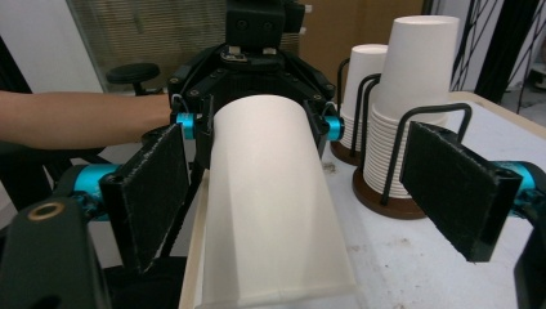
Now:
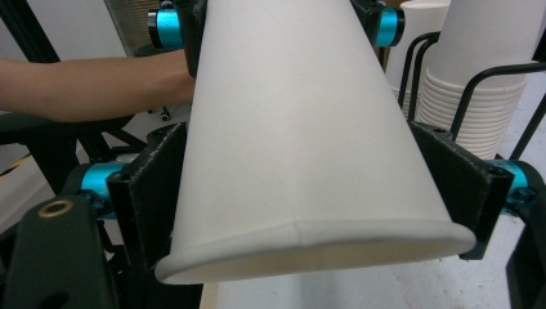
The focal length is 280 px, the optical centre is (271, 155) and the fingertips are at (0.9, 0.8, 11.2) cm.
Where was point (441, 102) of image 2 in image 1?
[384, 133]
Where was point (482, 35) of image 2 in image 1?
[409, 81]
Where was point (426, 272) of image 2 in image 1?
[375, 277]
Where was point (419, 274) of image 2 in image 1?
[369, 279]
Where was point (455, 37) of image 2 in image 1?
[390, 81]
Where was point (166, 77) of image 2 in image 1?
[152, 119]
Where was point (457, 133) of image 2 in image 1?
[396, 162]
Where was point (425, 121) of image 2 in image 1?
[374, 148]
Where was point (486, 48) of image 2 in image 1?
[413, 90]
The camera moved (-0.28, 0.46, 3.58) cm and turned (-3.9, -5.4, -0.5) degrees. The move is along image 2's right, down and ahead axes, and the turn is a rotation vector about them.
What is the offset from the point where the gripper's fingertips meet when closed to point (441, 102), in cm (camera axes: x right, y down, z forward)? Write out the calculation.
Match in image 1: (384, 133)
Lens distortion: small
Without the rotation = (384, 133) rotated by (3.9, 5.4, 0.5) degrees = (417, 113)
Disparity in x = 417 − 441 = -24 px
Pixels from centre = 417 − 271 = 146 px
Depth = (focal length × move right − pixels from centre × move ahead) ÷ disparity = (280 × (-0.28) − 146 × 3.58) ÷ (-24) = (-78.4 − 522.68) ÷ (-24) = -601.08 ÷ (-24) = 25.0 cm
Right of the camera = (x − centre x) × depth ÷ focal length = (441 − 271) × 25.0 ÷ 280 = 15.2 cm
Down from the camera = (y − centre y) × depth ÷ focal length = (102 − 155) × 25.0 ÷ 280 = -4.7 cm
Offset = (right, down, depth) − fingertips = (15.2, -4.7, 25.0) − (0.9, 0.8, 11.2) = (14.3, -5.5, 13.8) cm
Between the fingers? no
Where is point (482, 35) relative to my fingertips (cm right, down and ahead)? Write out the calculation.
Match in image 1: (409, 81)
Lens distortion: small
Without the rotation = (409, 81) rotated by (3.9, 5.4, 0.5) degrees = (448, 57)
Disparity in x = 448 − 482 = -34 px
Pixels from centre = 448 − 271 = 177 px
Depth = (focal length × move right − pixels from centre × move ahead) ÷ disparity = (280 × (-0.28) − 177 × 3.58) ÷ (-34) = (-78.4 − 633.66) ÷ (-34) = -712.06 ÷ (-34) = 20.9 cm
Right of the camera ≈ 15.9 cm
Down from the camera ≈ -9.0 cm
Offset = (right, down, depth) − fingertips = (15.9, -9.0, 20.9) − (0.9, 0.8, 11.2) = (15.0, -9.8, 9.7) cm
Between the fingers? no
